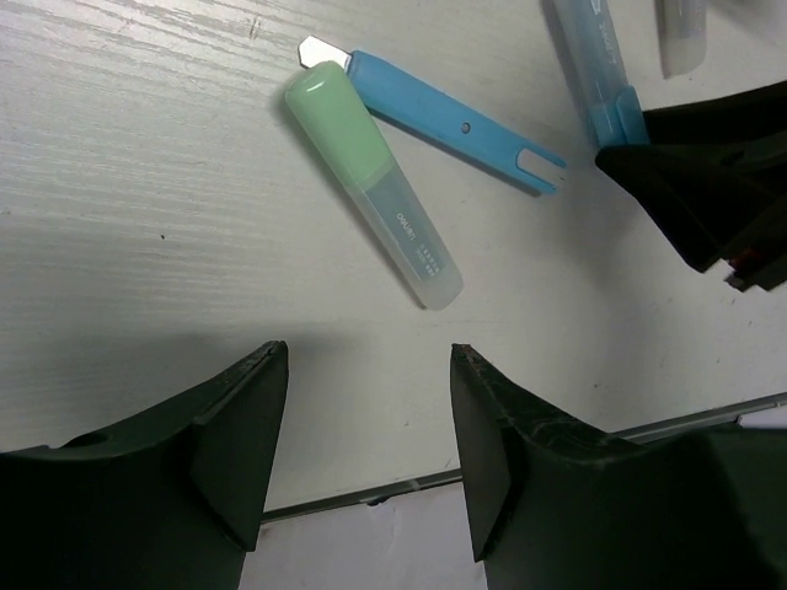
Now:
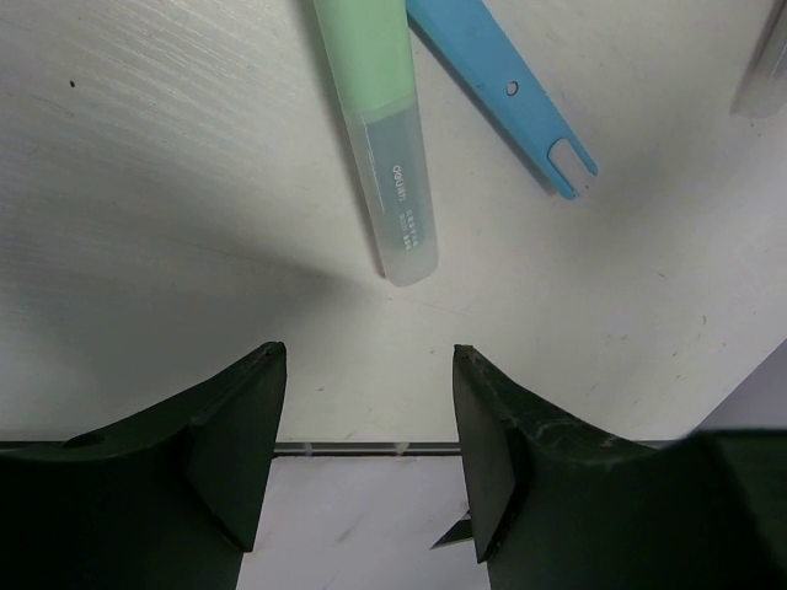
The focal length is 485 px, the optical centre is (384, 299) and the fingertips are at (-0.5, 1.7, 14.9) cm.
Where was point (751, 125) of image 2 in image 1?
[690, 79]
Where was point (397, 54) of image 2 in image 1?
[369, 135]
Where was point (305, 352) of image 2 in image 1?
[380, 391]
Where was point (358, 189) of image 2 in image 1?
[377, 242]
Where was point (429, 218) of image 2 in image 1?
[441, 245]
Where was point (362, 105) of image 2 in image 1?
[357, 179]
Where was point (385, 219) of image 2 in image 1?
[406, 258]
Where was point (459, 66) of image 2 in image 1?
[419, 128]
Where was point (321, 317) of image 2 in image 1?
[384, 357]
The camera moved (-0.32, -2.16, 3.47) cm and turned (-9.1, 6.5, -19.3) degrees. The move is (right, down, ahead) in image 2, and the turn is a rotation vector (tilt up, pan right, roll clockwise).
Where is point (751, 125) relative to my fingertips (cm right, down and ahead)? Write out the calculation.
Match in image 1: (690, 79)
Lens distortion: small
Corrected for the turn = (690, 79) rotated by (9.1, -6.5, 19.3) degrees = (702, 109)
Parallax in x = 702 − 751 = -49 px
Pixels from centre = 702 − 384 = 318 px
Depth = (focal length × move right − pixels from centre × move ahead) / parallax = (485 × (-0.32) − 318 × 3.47) / (-49) = (-155.2 − 1103.46) / (-49) = -1258.66 / (-49) = 25.7 cm
Right of the camera ≈ 19.8 cm
Down from the camera ≈ -9.4 cm
Offset = (right, down, depth) − fingertips = (19.8, -9.4, 25.7) − (-0.5, 1.7, 14.9) = (20.3, -11.1, 10.8) cm
Is that point where the fingertips would close? no
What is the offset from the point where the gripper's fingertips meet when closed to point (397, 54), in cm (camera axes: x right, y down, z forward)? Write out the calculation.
Match in image 1: (369, 135)
Lens distortion: small, but the parallax is too slight for a reliable depth
Depth by eye ≈ 13.2 cm
Right of the camera = (x − centre x) × depth / focal length = (397 − 384) × 13.2 / 485 = 0.4 cm
Down from the camera = (y − centre y) × depth / focal length = (54 − 299) × 13.2 / 485 = -6.7 cm
Offset = (right, down, depth) − fingertips = (0.4, -6.7, 13.2) − (-0.5, 1.7, 14.9) = (0.9, -8.4, -1.7) cm
Is that point where the fingertips would close? no
